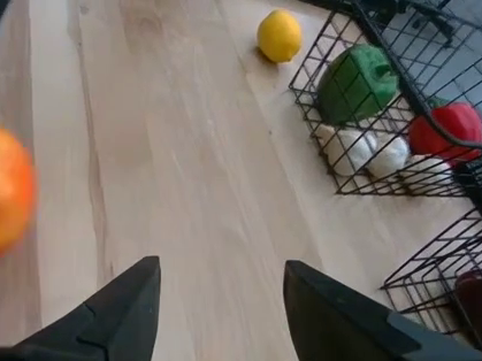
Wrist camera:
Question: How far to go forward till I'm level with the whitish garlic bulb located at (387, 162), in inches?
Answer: 11.4 inches

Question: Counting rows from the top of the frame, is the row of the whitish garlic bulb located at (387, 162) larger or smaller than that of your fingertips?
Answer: Smaller

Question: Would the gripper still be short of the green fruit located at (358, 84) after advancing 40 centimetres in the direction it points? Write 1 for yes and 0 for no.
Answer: 0

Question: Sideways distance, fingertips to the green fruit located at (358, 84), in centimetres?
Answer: Right: 17.1 centimetres

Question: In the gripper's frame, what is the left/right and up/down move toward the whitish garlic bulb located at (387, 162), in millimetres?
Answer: Right: 195 millimetres, down: 35 millimetres

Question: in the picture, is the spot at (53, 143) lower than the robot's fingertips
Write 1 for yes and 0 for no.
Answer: 0

